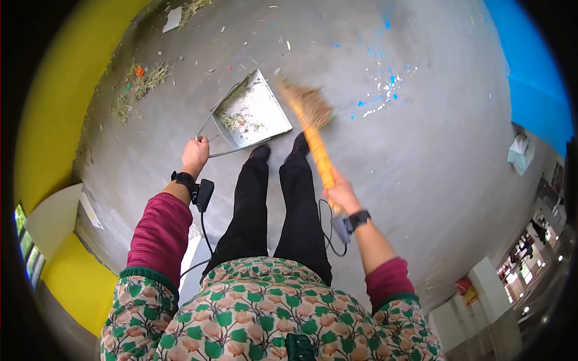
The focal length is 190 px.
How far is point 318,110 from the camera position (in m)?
0.763

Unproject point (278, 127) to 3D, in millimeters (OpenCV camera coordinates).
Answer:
(-92, -287, 914)

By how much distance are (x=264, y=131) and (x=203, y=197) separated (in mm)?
662

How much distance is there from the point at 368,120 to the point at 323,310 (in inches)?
38.02

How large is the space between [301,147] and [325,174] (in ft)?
1.412

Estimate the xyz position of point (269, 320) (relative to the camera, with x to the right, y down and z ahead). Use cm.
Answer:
(-2.8, 14.2, 15.4)

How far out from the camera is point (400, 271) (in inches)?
11.39

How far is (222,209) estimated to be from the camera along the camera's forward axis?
1.196 m

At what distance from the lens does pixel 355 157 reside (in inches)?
40.49

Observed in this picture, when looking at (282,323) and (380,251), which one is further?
(380,251)

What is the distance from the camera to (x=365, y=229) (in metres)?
0.376

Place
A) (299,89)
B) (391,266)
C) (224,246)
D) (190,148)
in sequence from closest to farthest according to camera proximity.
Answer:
1. (391,266)
2. (190,148)
3. (224,246)
4. (299,89)

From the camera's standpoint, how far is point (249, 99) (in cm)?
84.5

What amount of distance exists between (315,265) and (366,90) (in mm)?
858

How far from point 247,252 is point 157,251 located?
0.263 m

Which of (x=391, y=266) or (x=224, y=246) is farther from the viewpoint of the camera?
(x=224, y=246)

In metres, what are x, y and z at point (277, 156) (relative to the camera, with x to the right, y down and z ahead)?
(-0.102, -0.150, 1.016)

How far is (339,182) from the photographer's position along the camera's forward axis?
0.484m

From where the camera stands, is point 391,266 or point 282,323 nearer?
point 282,323

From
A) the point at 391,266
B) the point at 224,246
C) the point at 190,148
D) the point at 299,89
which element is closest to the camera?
the point at 391,266

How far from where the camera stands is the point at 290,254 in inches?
18.63

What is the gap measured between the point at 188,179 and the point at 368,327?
40.6 cm

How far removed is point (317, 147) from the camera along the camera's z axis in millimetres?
581
